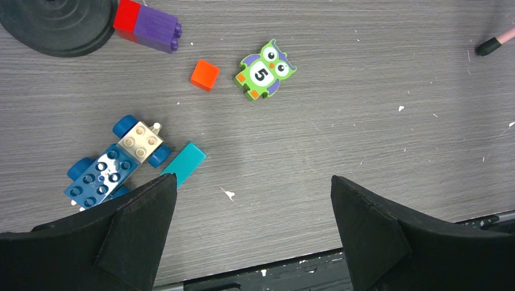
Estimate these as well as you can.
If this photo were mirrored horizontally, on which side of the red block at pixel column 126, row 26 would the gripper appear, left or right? left
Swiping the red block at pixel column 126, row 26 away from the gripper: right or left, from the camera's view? left
